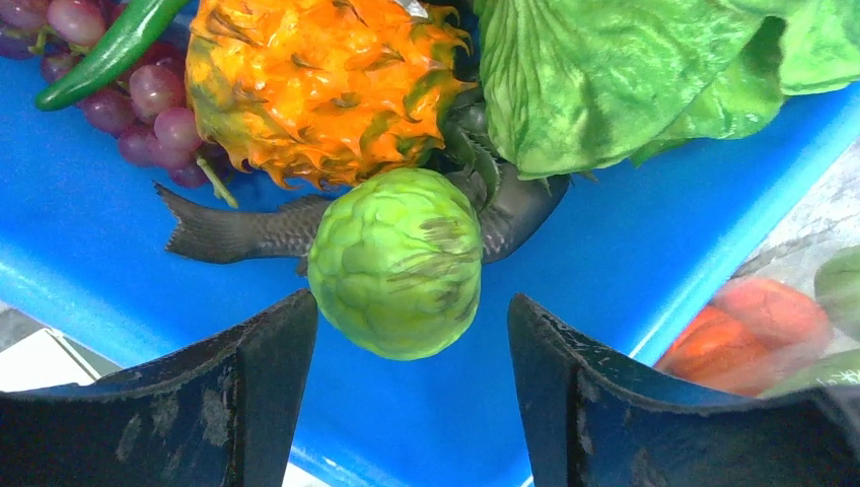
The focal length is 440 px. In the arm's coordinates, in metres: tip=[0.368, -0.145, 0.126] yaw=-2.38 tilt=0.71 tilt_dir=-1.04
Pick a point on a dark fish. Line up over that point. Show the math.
Dark fish: pixel (219, 237)
Where the gripper would land: (411, 297)
Error right in the picture ≈ -0.075 m
Error up in the picture ≈ 0.011 m
Picture right, in the arm's axes = (cos(yaw), sin(yaw)) = (cos(-2.38), sin(-2.38)) = (-0.724, -0.690)
Picture up, in the arm's axes = (-sin(yaw), cos(yaw)) = (0.690, -0.724)
Move = error right · picture right + error up · picture up = -0.075 · (-0.724, -0.690) + 0.011 · (0.690, -0.724) = (0.062, 0.044) m
Goal = tip + move = (0.368, -0.145) + (0.062, 0.044) = (0.430, -0.101) m
Distance to move = √(0.062² + 0.044²) = 0.076 m
Lined up to begin with (within 0.02 m)? 0.076 ≥ 0.02, so no
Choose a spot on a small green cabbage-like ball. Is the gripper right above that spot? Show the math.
Small green cabbage-like ball: pixel (396, 256)
Where the gripper would land: (411, 297)
Error right in the picture ≈ -0.005 m
Error up in the picture ≈ 0.016 m
Picture right, in the arm's axes = (cos(yaw), sin(yaw)) = (cos(-2.38), sin(-2.38)) = (-0.724, -0.690)
Picture up, in the arm's axes = (-sin(yaw), cos(yaw)) = (0.690, -0.724)
Move = error right · picture right + error up · picture up = -0.005 · (-0.724, -0.690) + 0.016 · (0.690, -0.724) = (0.015, -0.008) m
Goal = tip + move = (0.368, -0.145) + (0.015, -0.008) = (0.383, -0.153) m
Distance to move = √(0.015² + (-0.008)²) = 0.017 m
Lined up (within 0.02 m)? 0.017 < 0.02, so yes
